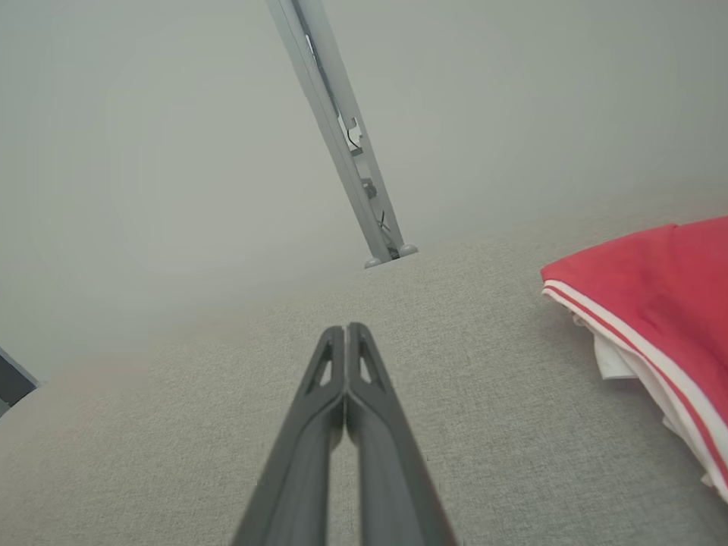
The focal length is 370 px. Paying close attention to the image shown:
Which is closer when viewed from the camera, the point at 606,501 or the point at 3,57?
the point at 606,501

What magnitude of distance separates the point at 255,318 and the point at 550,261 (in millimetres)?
342

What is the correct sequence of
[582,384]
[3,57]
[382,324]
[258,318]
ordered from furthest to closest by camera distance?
[3,57] → [258,318] → [382,324] → [582,384]

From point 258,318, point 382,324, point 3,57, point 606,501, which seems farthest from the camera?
point 3,57

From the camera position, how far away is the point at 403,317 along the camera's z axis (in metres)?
0.35

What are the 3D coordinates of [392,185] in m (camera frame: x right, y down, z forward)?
(0.053, -0.166, 0.734)

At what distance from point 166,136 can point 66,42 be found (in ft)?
0.65

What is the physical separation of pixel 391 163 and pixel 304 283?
11.93 inches

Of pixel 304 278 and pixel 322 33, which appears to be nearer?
pixel 322 33

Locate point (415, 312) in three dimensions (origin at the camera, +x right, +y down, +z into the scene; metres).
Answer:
(0.048, 0.038, 0.353)

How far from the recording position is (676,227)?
0.815 feet

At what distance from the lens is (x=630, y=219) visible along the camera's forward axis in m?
0.37

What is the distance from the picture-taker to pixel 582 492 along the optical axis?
18.4 centimetres

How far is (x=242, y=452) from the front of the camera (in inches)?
10.86

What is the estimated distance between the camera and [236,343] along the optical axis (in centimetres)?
42.5

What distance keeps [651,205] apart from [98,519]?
576 mm

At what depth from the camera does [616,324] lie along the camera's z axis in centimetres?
21.6

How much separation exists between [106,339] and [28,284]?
205mm

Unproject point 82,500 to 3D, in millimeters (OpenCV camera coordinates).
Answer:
(-248, 200, 292)

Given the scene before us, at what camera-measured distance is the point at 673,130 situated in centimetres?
67.2

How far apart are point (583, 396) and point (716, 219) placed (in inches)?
5.65

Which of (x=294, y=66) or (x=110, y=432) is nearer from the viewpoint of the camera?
(x=110, y=432)

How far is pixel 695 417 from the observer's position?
165 millimetres
